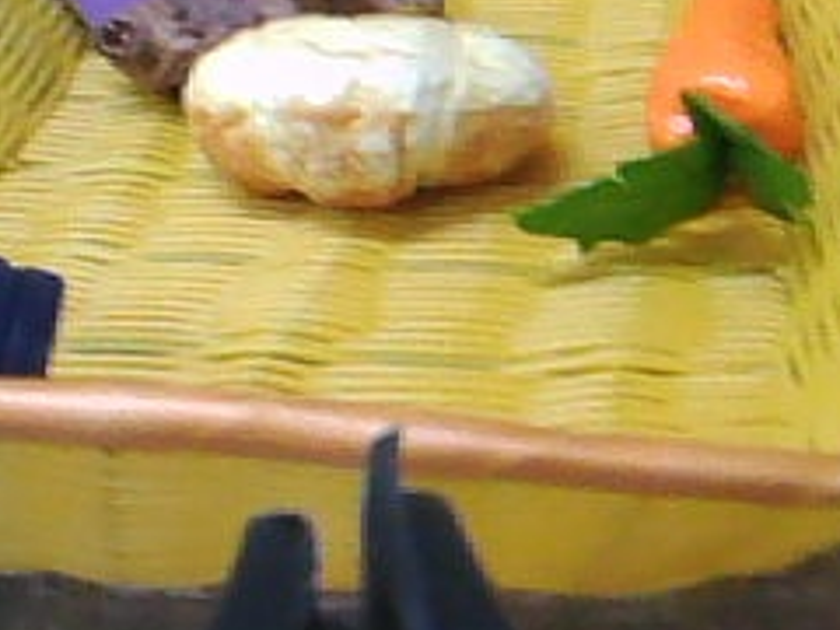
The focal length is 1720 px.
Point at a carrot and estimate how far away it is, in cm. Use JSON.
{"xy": [726, 57], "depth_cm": 44.3}
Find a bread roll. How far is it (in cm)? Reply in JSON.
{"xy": [369, 110], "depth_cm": 41.9}
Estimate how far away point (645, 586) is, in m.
0.31
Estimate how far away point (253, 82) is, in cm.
43.3
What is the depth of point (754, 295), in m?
0.41
